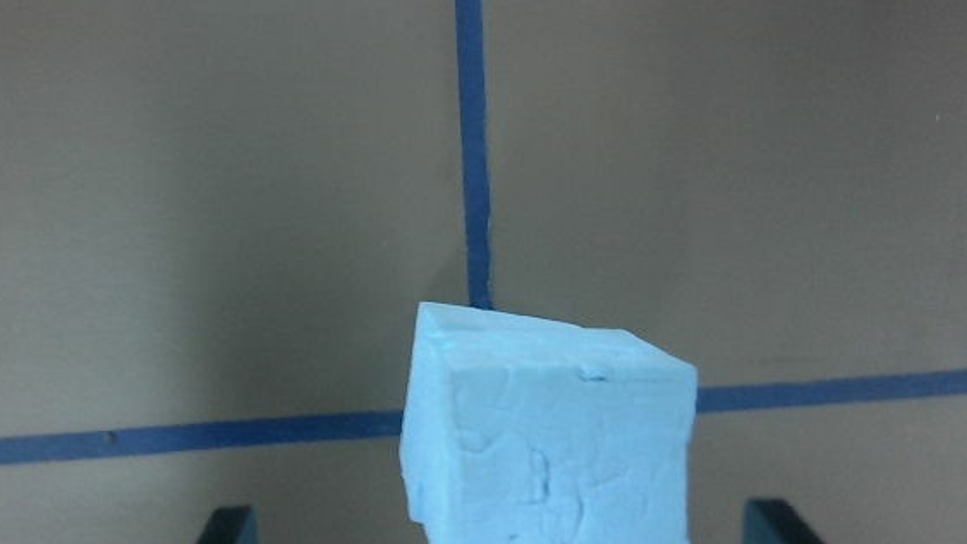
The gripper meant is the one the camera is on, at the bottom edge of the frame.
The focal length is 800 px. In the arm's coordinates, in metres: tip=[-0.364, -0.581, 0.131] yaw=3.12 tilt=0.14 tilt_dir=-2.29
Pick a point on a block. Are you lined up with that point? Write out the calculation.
Block: at (548, 428)
Where the gripper would land: (476, 480)
Gap right in the image ≈ 0.017 m
Gap up in the image ≈ 0.011 m
Image right, in the arm's axes = (cos(yaw), sin(yaw)) = (cos(3.12), sin(3.12)) = (-1.000, 0.022)
Image up, in the arm's axes = (-sin(yaw), cos(yaw)) = (-0.022, -1.000)
Move = gap right · image right + gap up · image up = 0.017 · (-1.000, 0.022) + 0.011 · (-0.022, -1.000) = (-0.017, -0.011) m
Goal = tip + move = (-0.364, -0.581) + (-0.017, -0.011) = (-0.381, -0.592) m
Distance to move = √((-0.017)² + (-0.011)²) = 0.02025 m
Lined up (within 0.02 m)? 0.02025 ≥ 0.02, so no
